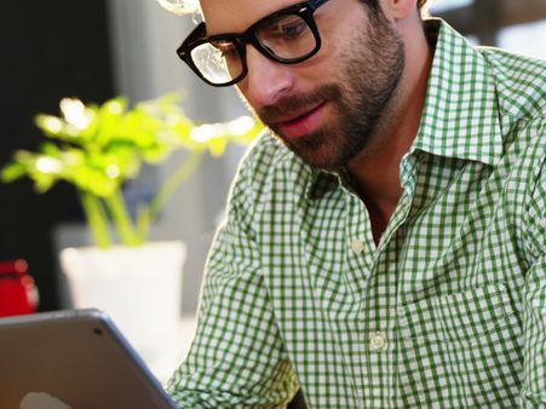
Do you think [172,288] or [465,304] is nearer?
[465,304]

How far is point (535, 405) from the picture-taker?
1.08 meters

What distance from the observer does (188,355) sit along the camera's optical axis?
1574mm

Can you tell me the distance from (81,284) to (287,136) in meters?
2.06

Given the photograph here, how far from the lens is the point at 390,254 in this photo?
1.38m

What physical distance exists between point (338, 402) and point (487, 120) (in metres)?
0.43

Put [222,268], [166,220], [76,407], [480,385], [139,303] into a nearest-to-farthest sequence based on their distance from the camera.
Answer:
[76,407] → [480,385] → [222,268] → [139,303] → [166,220]

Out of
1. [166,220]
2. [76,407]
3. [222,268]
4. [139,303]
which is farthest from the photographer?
[166,220]

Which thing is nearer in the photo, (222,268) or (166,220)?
(222,268)

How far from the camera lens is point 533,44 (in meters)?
3.71

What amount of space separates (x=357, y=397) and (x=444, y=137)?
363 millimetres

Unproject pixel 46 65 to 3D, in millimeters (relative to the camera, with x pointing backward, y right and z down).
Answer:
(-5093, -1043, -639)

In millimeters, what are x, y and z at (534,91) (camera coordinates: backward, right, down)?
(-1302, 313, -135)

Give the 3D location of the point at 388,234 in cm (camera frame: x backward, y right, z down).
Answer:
(-135, 14, 4)

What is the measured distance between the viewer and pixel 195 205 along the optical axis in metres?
4.74

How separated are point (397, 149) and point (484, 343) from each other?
11.5 inches

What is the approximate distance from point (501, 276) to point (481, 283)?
3cm

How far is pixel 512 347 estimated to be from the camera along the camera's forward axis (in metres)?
1.30

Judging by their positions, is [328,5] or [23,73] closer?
[328,5]

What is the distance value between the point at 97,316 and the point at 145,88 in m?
4.04

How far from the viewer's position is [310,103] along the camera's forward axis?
137 centimetres

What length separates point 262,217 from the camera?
1565 millimetres

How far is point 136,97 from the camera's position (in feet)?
16.5
